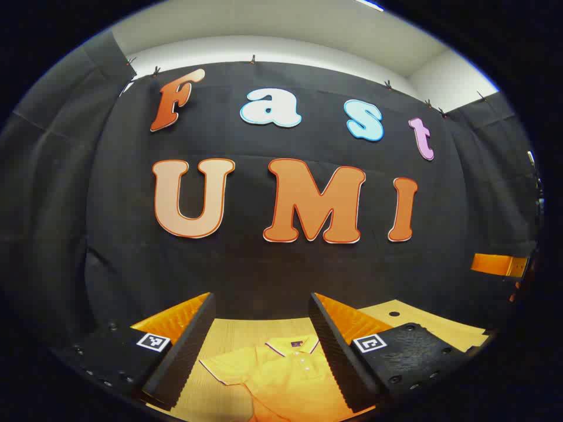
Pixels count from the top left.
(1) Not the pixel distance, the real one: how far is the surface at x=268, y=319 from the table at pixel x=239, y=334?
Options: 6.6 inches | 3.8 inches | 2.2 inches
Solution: 6.6 inches
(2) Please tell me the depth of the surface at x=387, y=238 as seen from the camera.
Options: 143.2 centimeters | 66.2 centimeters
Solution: 66.2 centimeters
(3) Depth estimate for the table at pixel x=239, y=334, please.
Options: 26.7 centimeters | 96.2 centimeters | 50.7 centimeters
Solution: 50.7 centimeters
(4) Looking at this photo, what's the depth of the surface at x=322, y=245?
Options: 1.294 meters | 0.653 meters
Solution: 0.653 meters
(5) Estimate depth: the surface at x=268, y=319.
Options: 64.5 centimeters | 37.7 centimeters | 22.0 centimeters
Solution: 64.5 centimeters
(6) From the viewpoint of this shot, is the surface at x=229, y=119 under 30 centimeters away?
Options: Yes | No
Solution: No
